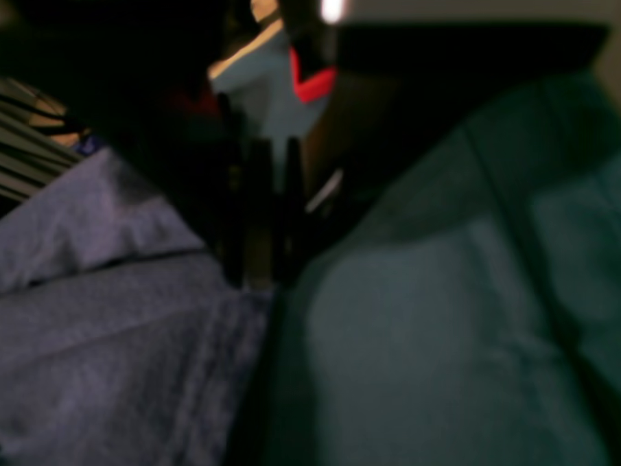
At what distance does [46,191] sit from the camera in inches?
10.66

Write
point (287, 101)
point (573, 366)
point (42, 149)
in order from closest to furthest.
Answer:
point (573, 366) < point (287, 101) < point (42, 149)

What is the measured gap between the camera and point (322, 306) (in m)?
0.13

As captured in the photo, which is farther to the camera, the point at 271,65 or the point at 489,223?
the point at 271,65

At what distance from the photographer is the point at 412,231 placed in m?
0.12

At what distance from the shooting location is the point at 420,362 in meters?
0.11

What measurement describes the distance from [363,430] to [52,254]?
0.24 m

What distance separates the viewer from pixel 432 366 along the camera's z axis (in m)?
0.10

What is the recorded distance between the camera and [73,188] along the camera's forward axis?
0.26 metres

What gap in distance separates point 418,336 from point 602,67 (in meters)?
0.09

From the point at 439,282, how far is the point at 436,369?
0.02m

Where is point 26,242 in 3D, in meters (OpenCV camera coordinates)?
(-0.218, 0.007, 0.261)

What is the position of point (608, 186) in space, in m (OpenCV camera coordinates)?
(0.076, -0.012, 0.105)

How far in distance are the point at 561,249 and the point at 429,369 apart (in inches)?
1.82

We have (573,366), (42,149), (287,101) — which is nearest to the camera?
(573,366)

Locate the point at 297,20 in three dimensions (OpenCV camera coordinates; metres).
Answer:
(-0.006, -0.087, 0.149)

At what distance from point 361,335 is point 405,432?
0.085 ft

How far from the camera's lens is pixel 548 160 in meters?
0.11

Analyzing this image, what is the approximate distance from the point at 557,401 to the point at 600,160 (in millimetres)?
63

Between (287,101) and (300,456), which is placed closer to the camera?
(300,456)

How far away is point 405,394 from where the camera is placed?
10.6 cm

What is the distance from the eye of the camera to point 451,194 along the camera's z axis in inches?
4.77

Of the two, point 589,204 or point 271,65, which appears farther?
point 271,65
